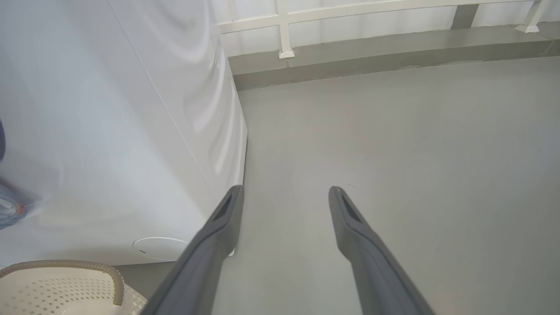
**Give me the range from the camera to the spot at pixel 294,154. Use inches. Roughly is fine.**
approximately 24 inches

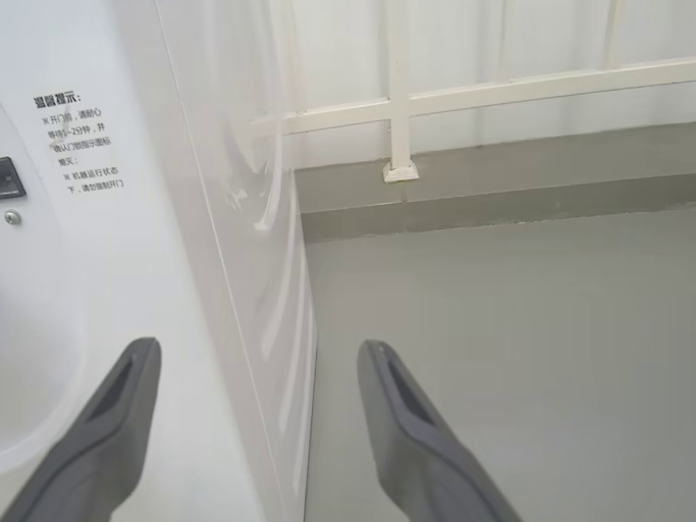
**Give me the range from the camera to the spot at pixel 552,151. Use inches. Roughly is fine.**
approximately 43 inches

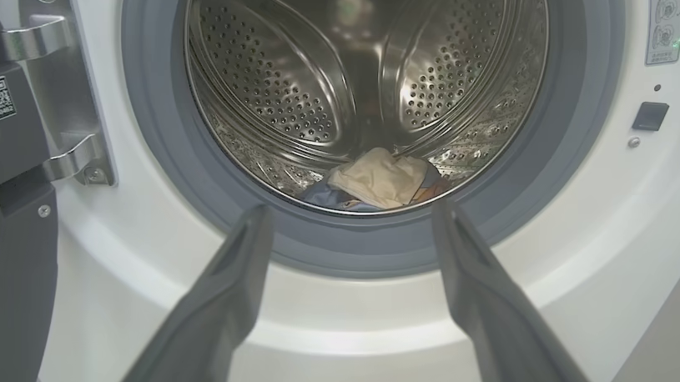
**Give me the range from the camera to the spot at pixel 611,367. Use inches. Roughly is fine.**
approximately 17 inches

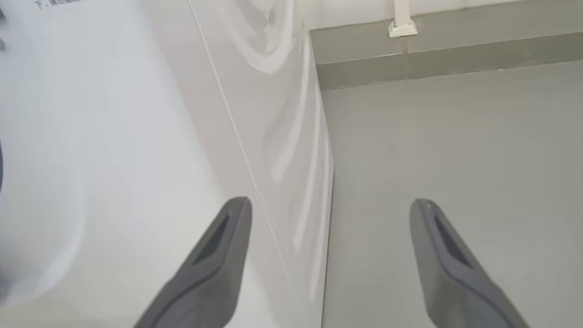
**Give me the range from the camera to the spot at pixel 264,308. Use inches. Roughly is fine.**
approximately 13 inches

